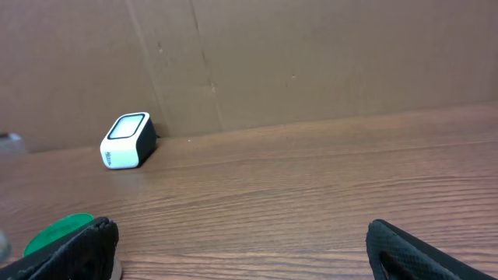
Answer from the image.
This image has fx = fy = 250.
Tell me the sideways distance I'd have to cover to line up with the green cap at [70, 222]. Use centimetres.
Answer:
19.9 cm left
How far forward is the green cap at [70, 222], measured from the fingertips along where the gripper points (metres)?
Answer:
about 0.143 m
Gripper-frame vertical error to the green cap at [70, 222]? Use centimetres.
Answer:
13.1 cm down
